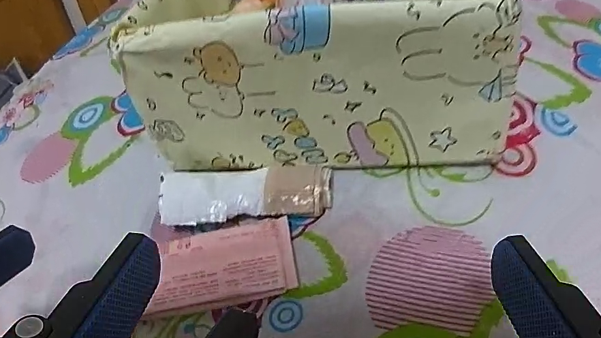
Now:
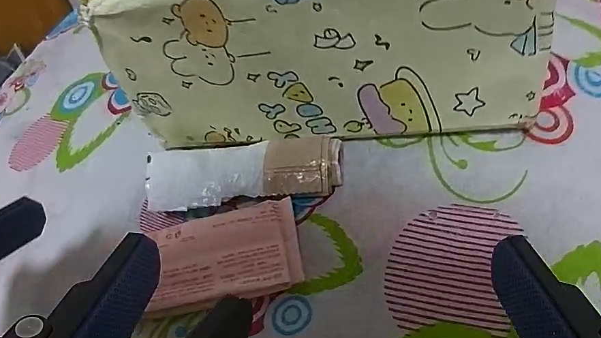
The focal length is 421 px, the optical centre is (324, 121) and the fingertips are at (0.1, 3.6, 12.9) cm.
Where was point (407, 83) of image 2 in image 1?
[390, 122]
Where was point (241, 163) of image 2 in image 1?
[244, 186]
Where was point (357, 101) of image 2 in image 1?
[346, 137]
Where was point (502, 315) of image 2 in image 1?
[467, 319]
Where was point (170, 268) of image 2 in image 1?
[179, 273]
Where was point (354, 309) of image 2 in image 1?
[339, 312]
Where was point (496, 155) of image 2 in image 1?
[465, 185]
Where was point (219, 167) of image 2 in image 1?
[225, 188]
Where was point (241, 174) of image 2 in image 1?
[244, 196]
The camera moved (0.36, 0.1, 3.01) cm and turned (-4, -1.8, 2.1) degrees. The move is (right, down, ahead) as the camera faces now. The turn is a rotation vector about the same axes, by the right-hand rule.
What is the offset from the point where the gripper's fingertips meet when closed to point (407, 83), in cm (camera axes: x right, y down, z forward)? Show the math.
Same point in image 1: (390, 122)
Lens distortion: small
Corrected for the turn = (390, 122) rotated by (4, 1.8, -2.1) degrees = (403, 90)
Disparity in y = 90 − 83 = 7 px, too small to triangulate
Depth ≈ 16.8 cm
Right of the camera = (x − centre x) × depth ÷ focal length = (407 − 324) × 16.8 ÷ 421 = 3.3 cm
Down from the camera = (y − centre y) × depth ÷ focal length = (83 − 121) × 16.8 ÷ 421 = -1.5 cm
From the fingertips = (right, down, depth) − fingertips = (3.3, -1.5, 16.8) − (0.1, 3.6, 12.9) = (3.2, -5.1, 3.9) cm
Between the fingers? no
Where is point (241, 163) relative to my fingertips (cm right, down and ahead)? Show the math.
Same point in image 1: (244, 186)
Lens distortion: small
Corrected for the turn = (244, 186) rotated by (4, 1.8, -2.1) degrees = (260, 159)
Disparity in x = 260 − 241 = 19 px
Pixels from centre = 260 − 324 = -64 px
Depth = (focal length × move right − pixels from centre × move ahead) ÷ disparity = (421 × 0.36 − (-64) × 3.01) ÷ 19 = (151.56 − (-192.64)) ÷ 19 = 344.2 ÷ 19 = 18.1 cm
Right of the camera = (x − centre x) × depth ÷ focal length = (241 − 324) × 18.1 ÷ 421 = -3.6 cm
Down from the camera = (y − centre y) × depth ÷ focal length = (163 − 121) × 18.1 ÷ 421 = 1.8 cm
From the fingertips = (right, down, depth) − fingertips = (-3.6, 1.8, 18.1) − (0.1, 3.6, 12.9) = (-3.7, -1.8, 5.2) cm
Between the fingers? no
